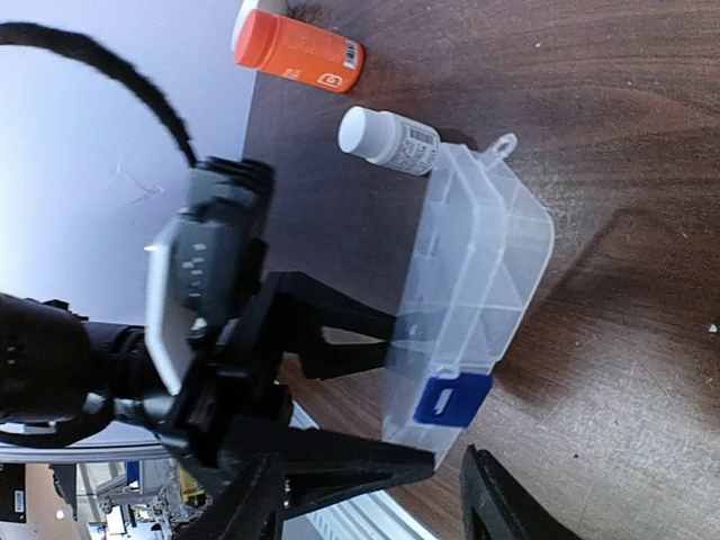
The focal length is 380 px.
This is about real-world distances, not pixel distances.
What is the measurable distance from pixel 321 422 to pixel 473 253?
1.013 feet

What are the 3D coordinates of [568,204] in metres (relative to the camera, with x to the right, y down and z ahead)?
(0.097, -0.030, 0.164)

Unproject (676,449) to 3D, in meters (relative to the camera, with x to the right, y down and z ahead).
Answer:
(0.131, 0.077, 0.111)

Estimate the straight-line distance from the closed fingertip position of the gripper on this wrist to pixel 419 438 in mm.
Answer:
43

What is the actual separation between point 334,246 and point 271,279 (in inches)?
5.80

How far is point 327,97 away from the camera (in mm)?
364

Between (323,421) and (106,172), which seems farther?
(106,172)

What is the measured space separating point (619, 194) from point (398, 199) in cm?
15.6

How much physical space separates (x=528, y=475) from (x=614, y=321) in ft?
0.31

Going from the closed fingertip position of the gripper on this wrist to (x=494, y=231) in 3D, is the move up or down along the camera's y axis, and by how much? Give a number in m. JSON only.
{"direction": "up", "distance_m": 0.063}

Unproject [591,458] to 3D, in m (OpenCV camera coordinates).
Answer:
(0.107, 0.090, 0.143)

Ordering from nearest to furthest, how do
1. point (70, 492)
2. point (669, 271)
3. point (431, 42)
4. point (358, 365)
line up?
point (669, 271) < point (358, 365) < point (431, 42) < point (70, 492)

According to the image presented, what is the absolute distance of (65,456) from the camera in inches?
20.16

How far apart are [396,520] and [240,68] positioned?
715 mm

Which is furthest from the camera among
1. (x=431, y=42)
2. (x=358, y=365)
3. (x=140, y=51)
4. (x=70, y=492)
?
(x=70, y=492)

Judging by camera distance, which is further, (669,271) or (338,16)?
(338,16)

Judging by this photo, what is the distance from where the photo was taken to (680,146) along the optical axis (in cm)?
11.7

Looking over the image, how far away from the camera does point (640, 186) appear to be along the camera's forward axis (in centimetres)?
13.3

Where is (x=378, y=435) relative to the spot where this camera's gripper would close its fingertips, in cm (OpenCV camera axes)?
(0.8, 7.6, 18.4)

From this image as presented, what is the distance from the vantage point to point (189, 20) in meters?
0.54

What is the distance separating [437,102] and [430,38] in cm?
5.7

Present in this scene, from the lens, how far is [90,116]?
48.8cm

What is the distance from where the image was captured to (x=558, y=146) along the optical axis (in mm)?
168

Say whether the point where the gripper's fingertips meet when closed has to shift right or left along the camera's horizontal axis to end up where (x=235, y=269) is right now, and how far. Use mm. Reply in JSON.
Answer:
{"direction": "left", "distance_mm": 42}

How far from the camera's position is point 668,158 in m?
0.12

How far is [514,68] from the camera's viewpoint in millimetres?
186

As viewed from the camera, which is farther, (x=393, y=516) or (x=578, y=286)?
(x=393, y=516)
